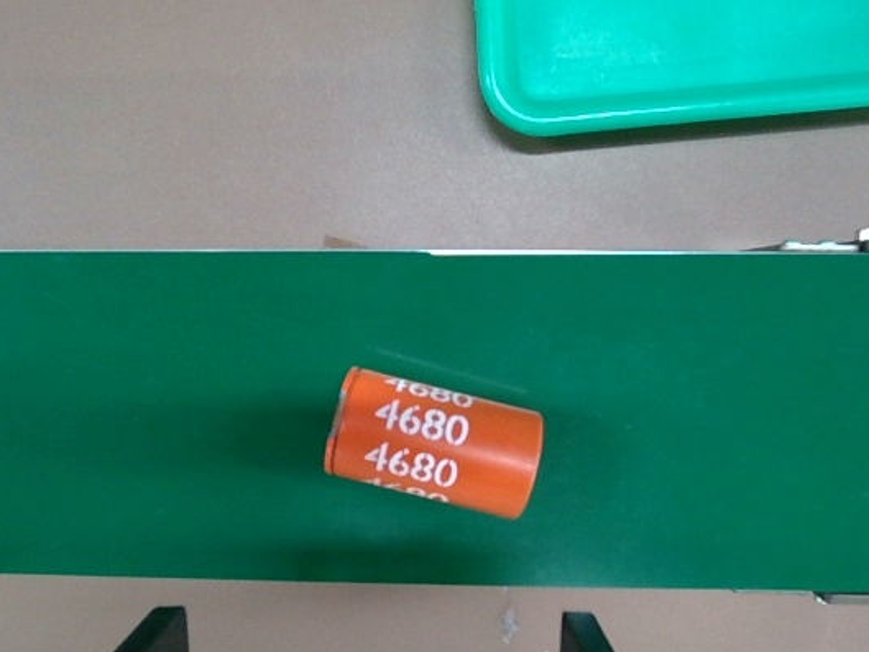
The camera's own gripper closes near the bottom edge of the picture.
**how much do we shift the wrist sideways to center the fingers on the orange cylinder**
7 millimetres to the right

**how much do we shift the wrist sideways to center the fingers on the long dark-green conveyor belt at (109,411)**
127 millimetres to the left

**How much more forward travel do the fingers need to be level with the long dark-green conveyor belt?**
~124 millimetres

**How far away along the pointing direction is the orange cylinder from the gripper fingertips?**
~57 millimetres

